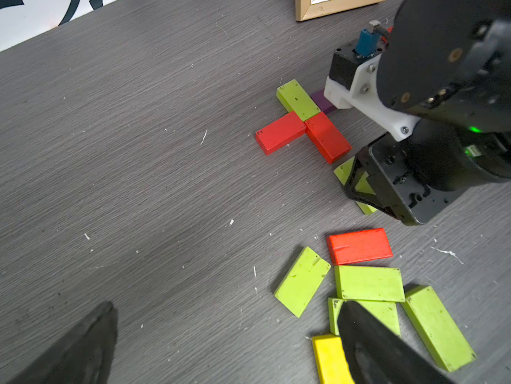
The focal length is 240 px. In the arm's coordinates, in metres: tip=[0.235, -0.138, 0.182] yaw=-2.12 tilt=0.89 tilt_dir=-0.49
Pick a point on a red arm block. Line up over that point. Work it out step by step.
Red arm block: pixel (324, 134)
Going straight down, the gripper lands at: (236, 303)
Error right in the image ≈ 0.114 m
Error up in the image ≈ 0.178 m
Image right, in the arm's axes = (cos(yaw), sin(yaw)) = (cos(-2.12), sin(-2.12)) = (-0.522, -0.853)
Image up, in the arm's axes = (-sin(yaw), cos(yaw)) = (0.853, -0.522)
Move = error right * image right + error up * image up = 0.114 * (-0.522, -0.853) + 0.178 * (0.853, -0.522) = (0.092, -0.190) m
New position = tip + move = (0.235, -0.138) + (0.092, -0.190) = (0.327, -0.328) m
Distance to move = sqrt(0.092^2 + (-0.190)^2) = 0.211 m
Lined up before moving (within 0.02 m)? 0.211 >= 0.02, so no
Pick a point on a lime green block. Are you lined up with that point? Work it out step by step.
Lime green block: pixel (448, 347)
Going straight down, the gripper lands at: (236, 303)
Error right in the image ≈ 0.190 m
Error up in the image ≈ -0.035 m
Image right, in the arm's axes = (cos(yaw), sin(yaw)) = (cos(-2.12), sin(-2.12)) = (-0.522, -0.853)
Image up, in the arm's axes = (-sin(yaw), cos(yaw)) = (0.853, -0.522)
Move = error right * image right + error up * image up = 0.190 * (-0.522, -0.853) + (-0.035) * (0.853, -0.522) = (-0.129, -0.144) m
New position = tip + move = (0.235, -0.138) + (-0.129, -0.144) = (0.106, -0.282) m
Distance to move = sqrt((-0.129)^2 + (-0.144)^2) = 0.193 m
Lined up (within 0.02 m)? 0.193 >= 0.02, so no
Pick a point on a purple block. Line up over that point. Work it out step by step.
Purple block: pixel (324, 107)
Going straight down, the gripper lands at: (236, 303)
Error right in the image ≈ 0.120 m
Error up in the image ≈ 0.214 m
Image right, in the arm's axes = (cos(yaw), sin(yaw)) = (cos(-2.12), sin(-2.12)) = (-0.522, -0.853)
Image up, in the arm's axes = (-sin(yaw), cos(yaw)) = (0.853, -0.522)
Move = error right * image right + error up * image up = 0.120 * (-0.522, -0.853) + 0.214 * (0.853, -0.522) = (0.120, -0.214) m
New position = tip + move = (0.235, -0.138) + (0.120, -0.214) = (0.355, -0.352) m
Distance to move = sqrt(0.120^2 + (-0.214)^2) = 0.245 m
Lined up before moving (within 0.02 m)? 0.245 >= 0.02, so no
